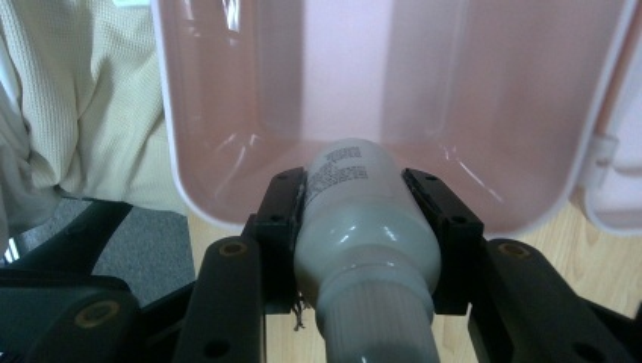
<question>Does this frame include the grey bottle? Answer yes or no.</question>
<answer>yes</answer>
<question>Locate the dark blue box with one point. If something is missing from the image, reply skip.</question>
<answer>skip</answer>
